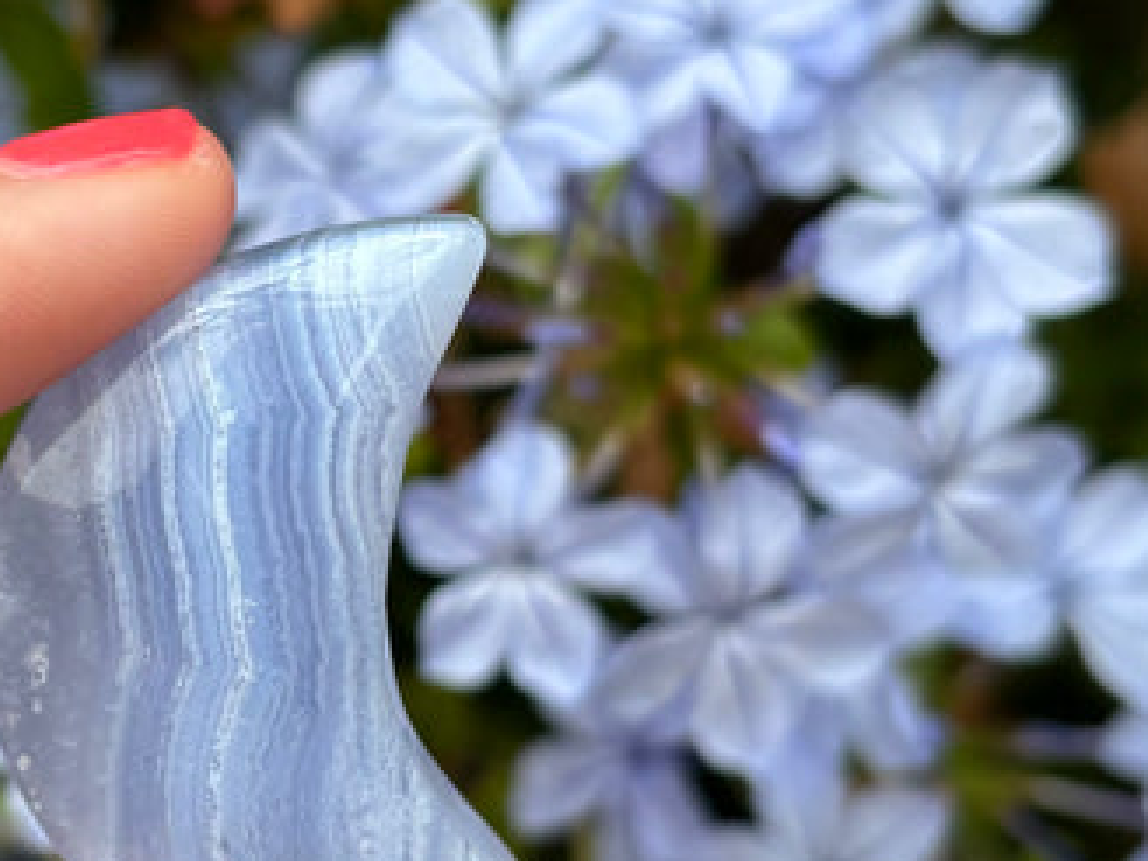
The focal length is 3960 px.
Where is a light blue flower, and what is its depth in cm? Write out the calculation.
Pixel: (736, 624)
Edge pixels: (719, 764), (750, 463)
Apparent span = sqrt((750 - 719)^2 + (764 - 463)^2) = 303 px
True span: about 2.4 cm
Depth = focal length * true span / apparent span = 3960 * 2.4 / 303 = 31.4 cm
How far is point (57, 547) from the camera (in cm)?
27.6
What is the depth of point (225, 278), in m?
0.275
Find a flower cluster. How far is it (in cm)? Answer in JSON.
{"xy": [789, 470], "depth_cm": 32.6}
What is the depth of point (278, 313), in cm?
27.2
